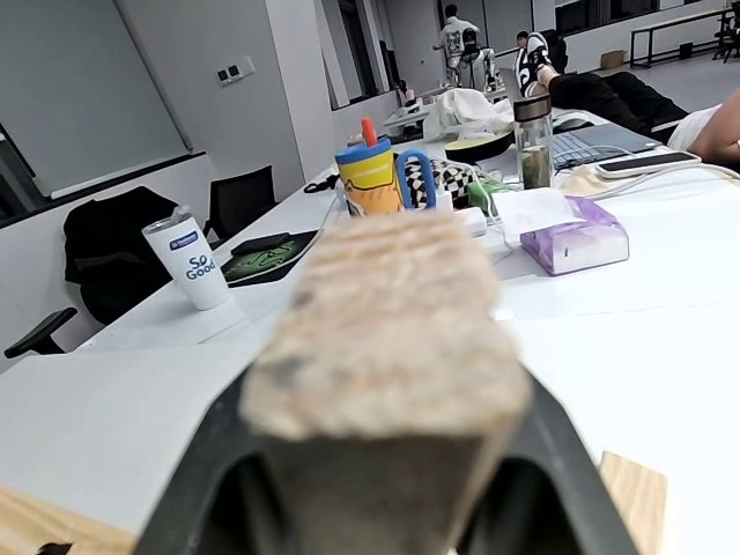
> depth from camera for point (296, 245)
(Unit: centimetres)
Approx. 87.1 cm
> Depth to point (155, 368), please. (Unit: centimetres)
Approx. 53.1 cm
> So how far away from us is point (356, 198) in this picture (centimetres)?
Approx. 51.1 cm
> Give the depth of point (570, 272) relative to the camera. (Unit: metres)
Approx. 0.464 m
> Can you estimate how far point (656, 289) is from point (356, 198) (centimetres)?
Approx. 38.4 cm
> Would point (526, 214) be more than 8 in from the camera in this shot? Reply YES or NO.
YES
